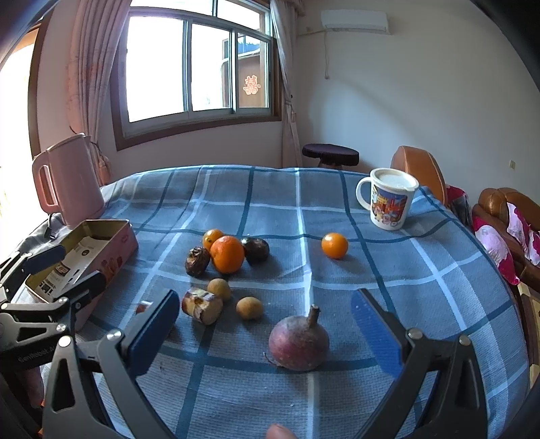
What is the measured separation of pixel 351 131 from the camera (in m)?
2.116

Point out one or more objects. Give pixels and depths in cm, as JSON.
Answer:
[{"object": "blue checked tablecloth", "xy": [388, 270], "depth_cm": 25.6}, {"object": "big orange", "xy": [227, 254], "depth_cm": 24.6}, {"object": "purple round root-like fruit", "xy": [299, 343], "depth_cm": 13.8}, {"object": "white printed mug", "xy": [388, 199], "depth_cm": 31.2}]

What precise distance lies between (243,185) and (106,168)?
92.5 cm

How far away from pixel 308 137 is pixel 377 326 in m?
2.747

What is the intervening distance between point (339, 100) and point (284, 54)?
0.847 meters

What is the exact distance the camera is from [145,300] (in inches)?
8.45

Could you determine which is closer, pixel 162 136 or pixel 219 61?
pixel 162 136

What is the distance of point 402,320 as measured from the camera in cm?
18.2

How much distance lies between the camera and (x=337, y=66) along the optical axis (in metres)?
1.751

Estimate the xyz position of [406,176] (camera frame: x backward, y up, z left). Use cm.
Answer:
(-32.8, 10.9, -28.4)

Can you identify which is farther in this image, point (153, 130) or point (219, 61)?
point (219, 61)

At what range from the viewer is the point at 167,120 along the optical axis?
121.4 cm

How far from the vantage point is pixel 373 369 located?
14.1cm

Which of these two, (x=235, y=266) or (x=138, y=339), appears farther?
(x=235, y=266)

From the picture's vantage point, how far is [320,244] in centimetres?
31.2

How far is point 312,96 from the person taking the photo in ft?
7.009

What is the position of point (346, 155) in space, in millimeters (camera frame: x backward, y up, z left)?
(-1852, 753, -828)

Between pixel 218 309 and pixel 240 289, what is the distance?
48mm
